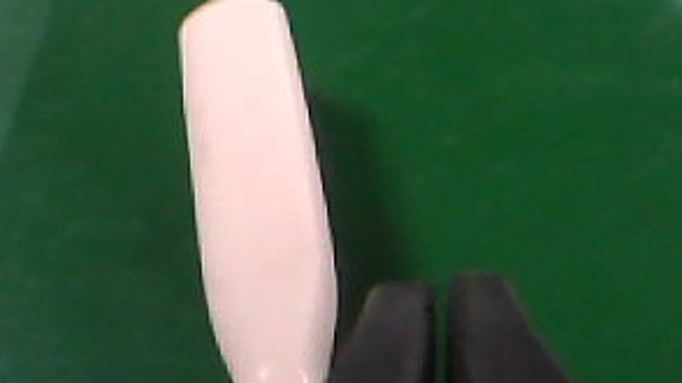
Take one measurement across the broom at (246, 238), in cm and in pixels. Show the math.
Actual size: about 3.9 cm
Edge pixels: (197, 245), (331, 227)
Apparent size = sqrt((331 - 197)^2 + (245 - 227)^2) = 135 px
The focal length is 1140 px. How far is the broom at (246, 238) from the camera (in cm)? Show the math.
Distance from the camera = focal length * actual size / apparent size = 1140 * 3.9 / 135 = 32.9 cm
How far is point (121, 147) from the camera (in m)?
0.431
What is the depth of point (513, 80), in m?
0.437
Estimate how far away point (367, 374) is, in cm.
9.5
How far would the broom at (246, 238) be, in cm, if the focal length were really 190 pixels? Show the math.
Distance from the camera = focal length * actual size / apparent size = 190 * 3.9 / 135 = 5.5 cm
